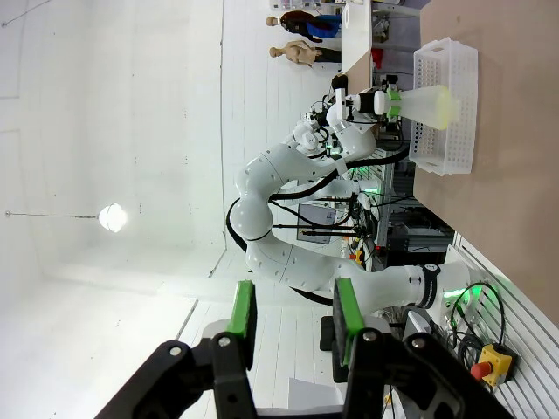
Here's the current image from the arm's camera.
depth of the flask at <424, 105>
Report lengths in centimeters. 60.1
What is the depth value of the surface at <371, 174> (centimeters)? 204.9
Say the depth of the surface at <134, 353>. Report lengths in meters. 2.559
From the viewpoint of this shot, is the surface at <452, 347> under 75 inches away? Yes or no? yes
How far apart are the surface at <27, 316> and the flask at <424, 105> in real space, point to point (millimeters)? 3965
